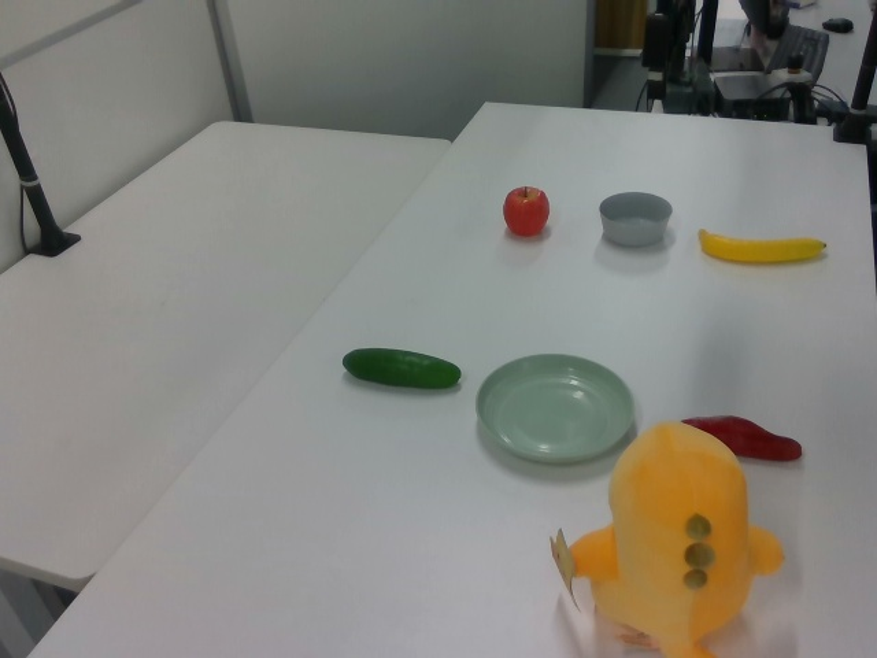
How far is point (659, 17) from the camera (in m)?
0.943
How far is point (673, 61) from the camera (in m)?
1.072
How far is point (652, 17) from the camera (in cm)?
94.7
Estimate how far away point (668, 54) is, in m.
0.979
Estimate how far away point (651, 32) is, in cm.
95.3
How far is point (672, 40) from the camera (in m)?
0.978
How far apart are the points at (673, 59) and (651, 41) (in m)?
0.129
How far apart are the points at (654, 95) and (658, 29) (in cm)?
8.4
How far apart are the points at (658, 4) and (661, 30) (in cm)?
4.0
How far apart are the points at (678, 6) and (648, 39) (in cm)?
6.4
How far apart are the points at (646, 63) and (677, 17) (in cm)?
6.9
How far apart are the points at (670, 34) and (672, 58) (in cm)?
8.9
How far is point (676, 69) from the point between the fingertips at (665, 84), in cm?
4.4
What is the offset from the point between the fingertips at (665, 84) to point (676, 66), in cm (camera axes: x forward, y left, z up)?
2.5, -2.1, 3.0
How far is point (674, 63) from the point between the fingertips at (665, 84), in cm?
4.5
